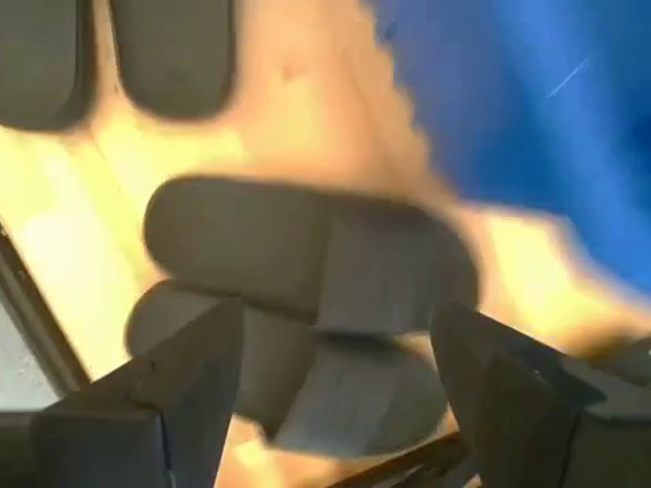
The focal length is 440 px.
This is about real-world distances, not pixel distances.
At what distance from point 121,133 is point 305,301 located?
17.3cm

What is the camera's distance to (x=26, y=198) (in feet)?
0.977

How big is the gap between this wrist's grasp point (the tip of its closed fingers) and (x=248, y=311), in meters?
0.210

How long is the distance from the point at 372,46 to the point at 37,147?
242 mm

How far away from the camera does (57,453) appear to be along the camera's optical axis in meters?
0.036

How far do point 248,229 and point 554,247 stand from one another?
22.8 centimetres

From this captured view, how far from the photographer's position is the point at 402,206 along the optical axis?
30.9cm

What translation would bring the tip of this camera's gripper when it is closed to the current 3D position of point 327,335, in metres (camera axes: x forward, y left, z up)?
(0.203, 0.004, -0.047)

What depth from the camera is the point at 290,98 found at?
30.1 centimetres

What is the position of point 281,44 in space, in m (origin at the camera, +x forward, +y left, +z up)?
(0.294, 0.030, 0.135)

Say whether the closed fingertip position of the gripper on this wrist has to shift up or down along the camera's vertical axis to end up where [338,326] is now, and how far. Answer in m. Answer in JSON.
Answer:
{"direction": "down", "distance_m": 0.036}

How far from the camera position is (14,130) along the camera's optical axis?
11.42 inches

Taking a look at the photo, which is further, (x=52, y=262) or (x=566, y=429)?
(x=52, y=262)

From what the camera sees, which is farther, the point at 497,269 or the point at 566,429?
the point at 497,269

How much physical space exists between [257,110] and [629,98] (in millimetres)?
267

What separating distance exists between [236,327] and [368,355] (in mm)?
235

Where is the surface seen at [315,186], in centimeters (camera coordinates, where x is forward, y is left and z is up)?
(31.1, 0.8, 4.1)

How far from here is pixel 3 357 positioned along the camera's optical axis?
1217 mm

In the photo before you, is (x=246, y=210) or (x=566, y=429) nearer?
(x=566, y=429)

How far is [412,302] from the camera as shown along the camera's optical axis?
29.9 cm

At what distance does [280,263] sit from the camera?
312mm

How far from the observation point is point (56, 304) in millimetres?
312

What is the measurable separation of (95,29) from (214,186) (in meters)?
0.128

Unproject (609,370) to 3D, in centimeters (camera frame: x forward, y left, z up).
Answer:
(34.5, -21.8, -9.8)

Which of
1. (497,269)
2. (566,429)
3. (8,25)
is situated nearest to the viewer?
(566,429)

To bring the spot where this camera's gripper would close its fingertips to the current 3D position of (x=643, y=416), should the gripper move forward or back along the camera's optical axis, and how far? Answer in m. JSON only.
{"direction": "back", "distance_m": 0.058}

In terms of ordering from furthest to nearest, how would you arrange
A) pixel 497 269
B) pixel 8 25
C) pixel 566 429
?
pixel 497 269, pixel 8 25, pixel 566 429
